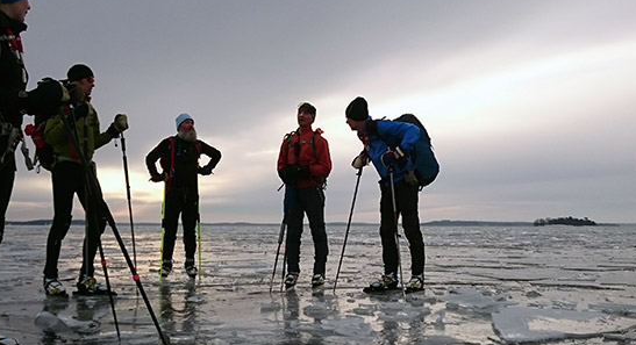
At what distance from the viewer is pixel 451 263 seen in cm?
1023

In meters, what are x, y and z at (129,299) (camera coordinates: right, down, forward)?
(-1.91, 1.29, 5.13)

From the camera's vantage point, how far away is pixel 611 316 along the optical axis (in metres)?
4.16

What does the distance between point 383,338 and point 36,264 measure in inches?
325

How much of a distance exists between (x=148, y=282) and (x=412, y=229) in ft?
11.2

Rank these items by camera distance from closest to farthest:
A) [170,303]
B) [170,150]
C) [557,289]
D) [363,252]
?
[170,303] < [557,289] < [170,150] < [363,252]

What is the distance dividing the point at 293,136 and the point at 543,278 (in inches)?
161

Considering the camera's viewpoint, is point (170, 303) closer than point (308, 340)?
No

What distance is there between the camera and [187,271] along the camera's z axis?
708cm

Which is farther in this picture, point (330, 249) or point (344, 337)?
point (330, 249)

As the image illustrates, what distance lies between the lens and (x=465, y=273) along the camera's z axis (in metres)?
7.97

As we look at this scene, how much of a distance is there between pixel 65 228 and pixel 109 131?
120 centimetres

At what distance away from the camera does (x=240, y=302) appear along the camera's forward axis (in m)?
4.95

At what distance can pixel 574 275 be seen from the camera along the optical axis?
302 inches

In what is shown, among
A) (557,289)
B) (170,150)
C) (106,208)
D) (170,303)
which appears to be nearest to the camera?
(106,208)

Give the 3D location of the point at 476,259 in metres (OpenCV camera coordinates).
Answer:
(3.46, 1.92, 11.23)

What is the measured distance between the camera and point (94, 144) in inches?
225

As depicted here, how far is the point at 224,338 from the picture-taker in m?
3.30

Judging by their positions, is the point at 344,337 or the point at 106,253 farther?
the point at 106,253

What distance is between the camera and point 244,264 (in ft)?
31.6

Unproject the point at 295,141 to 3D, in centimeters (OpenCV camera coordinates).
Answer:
(-30, -42, 684)

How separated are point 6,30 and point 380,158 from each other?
14.3 ft

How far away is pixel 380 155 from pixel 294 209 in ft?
4.42
